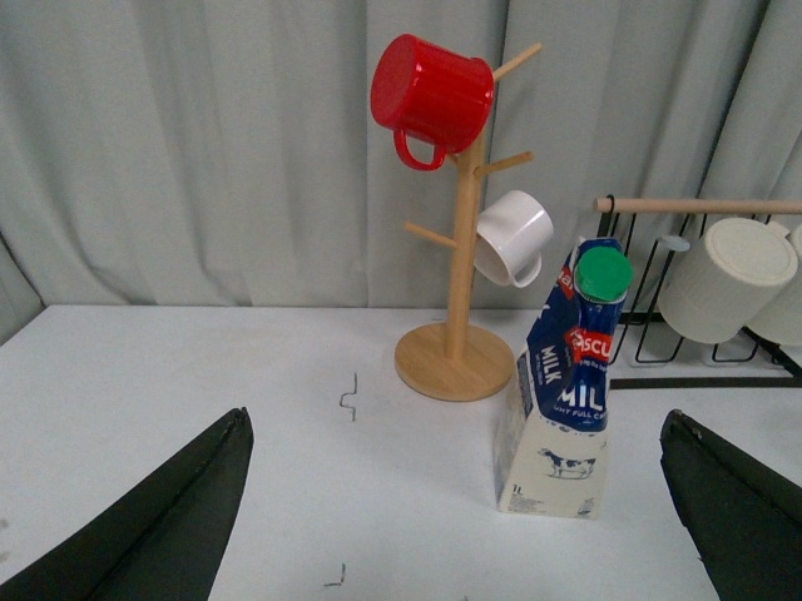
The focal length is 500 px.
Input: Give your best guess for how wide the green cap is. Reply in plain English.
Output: The real-world width of the green cap is close to 29 millimeters.
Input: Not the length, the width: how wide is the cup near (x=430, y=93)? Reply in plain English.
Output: The cup near (x=430, y=93) is approximately 90 millimeters in width.
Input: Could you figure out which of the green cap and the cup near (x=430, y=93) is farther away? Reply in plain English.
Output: As for the green cap and the cup near (x=430, y=93), the farther away is the cup.
